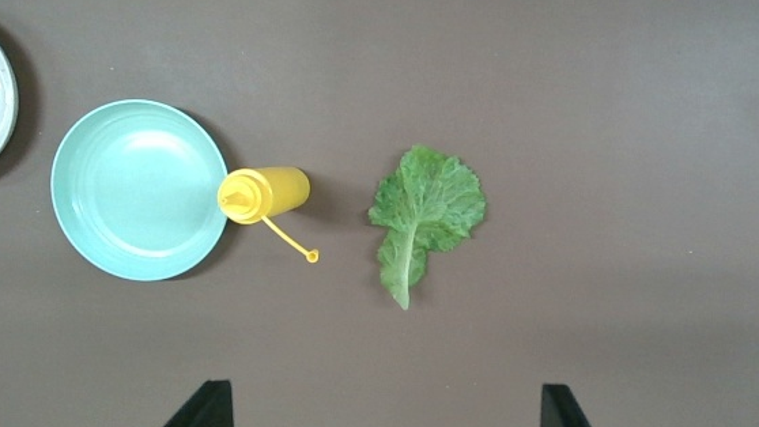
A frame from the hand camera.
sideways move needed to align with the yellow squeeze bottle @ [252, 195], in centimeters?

13.2 left

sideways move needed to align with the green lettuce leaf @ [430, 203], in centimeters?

1.9 right

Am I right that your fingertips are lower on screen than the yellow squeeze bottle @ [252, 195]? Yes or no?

yes

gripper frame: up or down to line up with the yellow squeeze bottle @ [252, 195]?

up

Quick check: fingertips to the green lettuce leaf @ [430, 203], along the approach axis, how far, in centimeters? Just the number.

41.2

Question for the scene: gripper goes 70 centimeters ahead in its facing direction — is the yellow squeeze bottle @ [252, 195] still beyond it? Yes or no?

no

